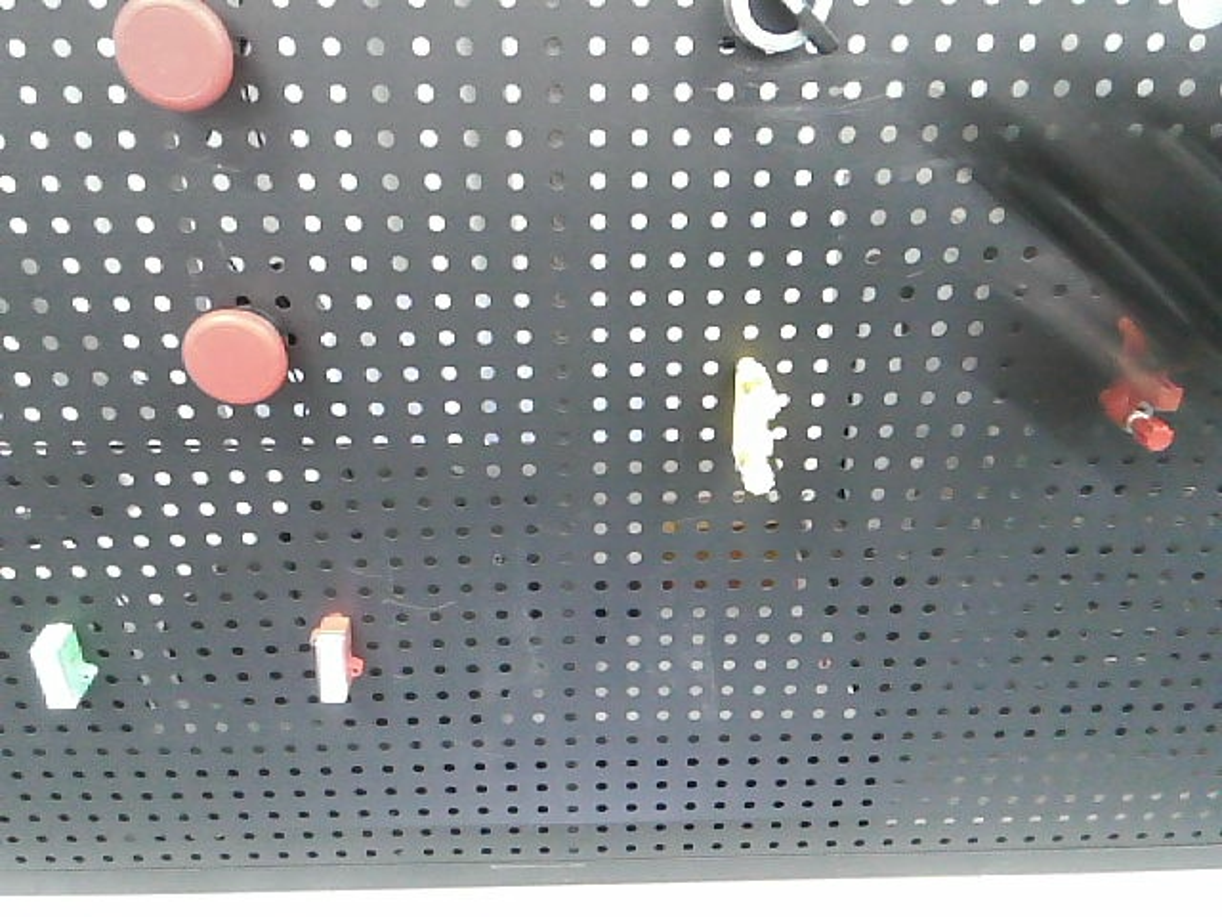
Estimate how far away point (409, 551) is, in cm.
43.3
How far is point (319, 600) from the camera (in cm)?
44.4
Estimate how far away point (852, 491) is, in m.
0.427
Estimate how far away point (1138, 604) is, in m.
0.458
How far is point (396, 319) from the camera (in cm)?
38.2
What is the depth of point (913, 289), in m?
0.387
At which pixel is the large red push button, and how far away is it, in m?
(235, 356), 0.364 m
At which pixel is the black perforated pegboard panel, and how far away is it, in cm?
(440, 438), 40.8 cm
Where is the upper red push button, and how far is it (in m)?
(176, 54), 0.317 m
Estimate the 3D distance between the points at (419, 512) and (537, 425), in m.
0.069
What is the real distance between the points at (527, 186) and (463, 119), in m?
0.034
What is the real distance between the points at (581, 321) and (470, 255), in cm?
5.2
